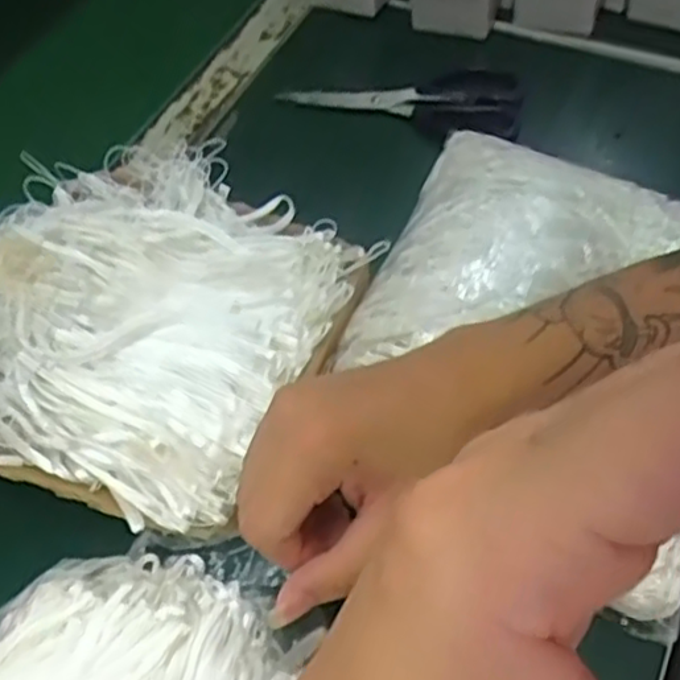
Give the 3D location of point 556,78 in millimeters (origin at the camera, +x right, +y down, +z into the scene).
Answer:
(163, -196, 623)

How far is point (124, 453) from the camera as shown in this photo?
0.419 m

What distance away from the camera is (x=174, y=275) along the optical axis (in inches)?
17.40

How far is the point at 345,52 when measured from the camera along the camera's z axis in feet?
2.086

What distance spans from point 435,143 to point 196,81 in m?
0.193

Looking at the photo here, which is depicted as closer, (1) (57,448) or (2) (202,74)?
(1) (57,448)

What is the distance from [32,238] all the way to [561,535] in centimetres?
36.9

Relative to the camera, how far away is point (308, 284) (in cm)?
46.2

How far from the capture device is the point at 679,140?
58.3cm

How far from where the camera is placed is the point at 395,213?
64.9cm

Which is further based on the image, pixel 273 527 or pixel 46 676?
pixel 46 676

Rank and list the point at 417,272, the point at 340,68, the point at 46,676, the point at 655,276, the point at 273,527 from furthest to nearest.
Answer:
the point at 340,68, the point at 417,272, the point at 655,276, the point at 46,676, the point at 273,527

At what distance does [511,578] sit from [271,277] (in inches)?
14.19

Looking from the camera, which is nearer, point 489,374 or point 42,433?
point 489,374

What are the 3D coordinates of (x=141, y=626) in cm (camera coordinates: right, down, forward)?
(-9.4, 13.5, 38.6)

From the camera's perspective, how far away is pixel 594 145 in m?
0.597

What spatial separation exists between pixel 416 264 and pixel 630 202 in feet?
0.503

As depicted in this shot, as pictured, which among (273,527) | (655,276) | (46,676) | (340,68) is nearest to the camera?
(273,527)

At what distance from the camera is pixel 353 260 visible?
0.473 meters

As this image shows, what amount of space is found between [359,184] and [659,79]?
0.766 feet

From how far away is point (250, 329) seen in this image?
42.9 cm

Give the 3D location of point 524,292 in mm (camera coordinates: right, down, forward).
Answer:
(100, -26, 445)
